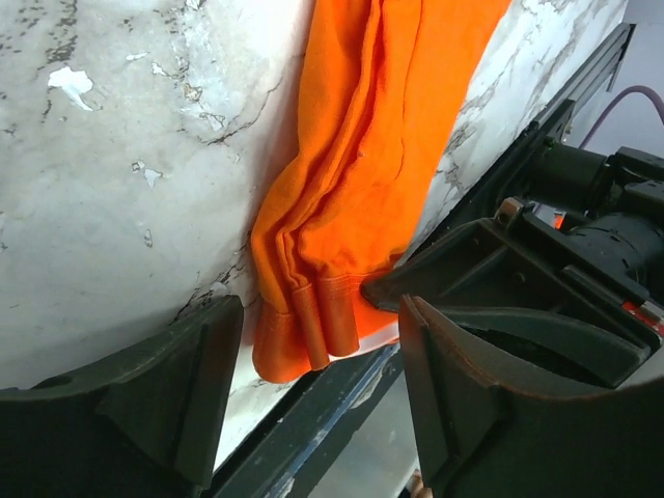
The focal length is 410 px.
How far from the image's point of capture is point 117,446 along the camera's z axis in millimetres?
67

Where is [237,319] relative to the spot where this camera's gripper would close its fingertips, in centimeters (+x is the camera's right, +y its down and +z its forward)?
(-2.8, 0.4, -0.5)

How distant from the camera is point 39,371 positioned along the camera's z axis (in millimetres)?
105

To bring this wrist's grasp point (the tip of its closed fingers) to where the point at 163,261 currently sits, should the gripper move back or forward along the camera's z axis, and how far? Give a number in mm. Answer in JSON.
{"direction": "back", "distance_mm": 28}

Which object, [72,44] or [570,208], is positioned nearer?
[72,44]

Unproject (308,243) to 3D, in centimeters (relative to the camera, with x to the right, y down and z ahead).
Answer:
(-1.0, -0.4, 15.1)

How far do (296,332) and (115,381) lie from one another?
0.296ft

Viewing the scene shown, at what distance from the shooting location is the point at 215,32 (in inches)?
4.09

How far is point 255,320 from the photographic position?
6.62 inches

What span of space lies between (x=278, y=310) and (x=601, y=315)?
0.14 meters

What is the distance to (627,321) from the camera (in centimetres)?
17.7

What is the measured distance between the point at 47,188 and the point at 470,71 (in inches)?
6.63

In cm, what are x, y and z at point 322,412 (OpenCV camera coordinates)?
(-0.9, 10.7, 27.3)

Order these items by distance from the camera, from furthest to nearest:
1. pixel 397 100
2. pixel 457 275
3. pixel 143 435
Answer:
pixel 457 275, pixel 397 100, pixel 143 435

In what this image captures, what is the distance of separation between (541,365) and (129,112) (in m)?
0.20

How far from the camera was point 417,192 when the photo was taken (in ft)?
0.60

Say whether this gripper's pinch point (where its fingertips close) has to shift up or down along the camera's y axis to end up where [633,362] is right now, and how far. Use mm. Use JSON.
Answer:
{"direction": "down", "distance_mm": 27}

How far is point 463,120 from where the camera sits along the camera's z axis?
25.1 cm

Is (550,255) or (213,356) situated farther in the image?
(550,255)

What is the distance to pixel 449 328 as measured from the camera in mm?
106

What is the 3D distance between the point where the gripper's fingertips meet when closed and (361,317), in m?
0.05

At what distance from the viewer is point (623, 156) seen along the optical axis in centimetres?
36.0

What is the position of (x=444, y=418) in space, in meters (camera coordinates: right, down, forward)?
(0.024, 0.036, 0.088)

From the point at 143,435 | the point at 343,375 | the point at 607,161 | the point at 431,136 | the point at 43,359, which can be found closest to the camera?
the point at 143,435

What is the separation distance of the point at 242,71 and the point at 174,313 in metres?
0.08

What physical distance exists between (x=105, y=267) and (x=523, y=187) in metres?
0.39
